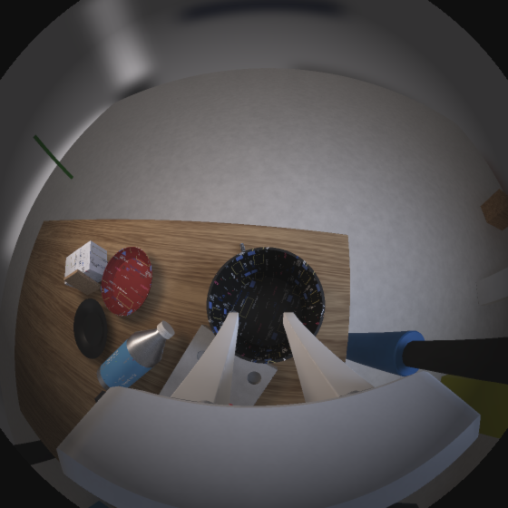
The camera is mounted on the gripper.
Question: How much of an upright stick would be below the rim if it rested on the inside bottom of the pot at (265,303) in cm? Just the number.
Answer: 11

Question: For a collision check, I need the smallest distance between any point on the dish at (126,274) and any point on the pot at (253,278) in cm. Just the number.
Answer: 15

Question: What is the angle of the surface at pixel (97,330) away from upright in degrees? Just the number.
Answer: 88

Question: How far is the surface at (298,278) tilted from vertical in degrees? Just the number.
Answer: 4

